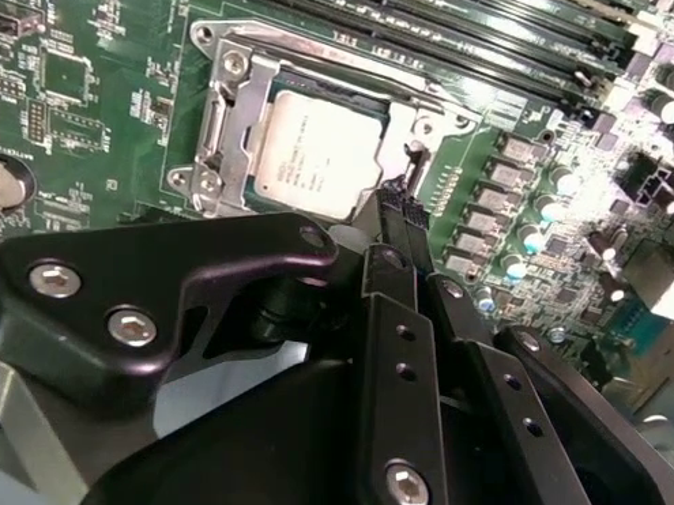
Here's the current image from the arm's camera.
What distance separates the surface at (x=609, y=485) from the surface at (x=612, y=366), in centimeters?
15.2 cm.
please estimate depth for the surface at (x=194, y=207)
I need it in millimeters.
217 mm.
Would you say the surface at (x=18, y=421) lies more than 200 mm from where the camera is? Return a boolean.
False
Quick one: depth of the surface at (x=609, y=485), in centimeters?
9.4 cm.
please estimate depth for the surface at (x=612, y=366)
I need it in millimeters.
228 mm.
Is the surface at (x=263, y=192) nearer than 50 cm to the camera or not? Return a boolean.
True
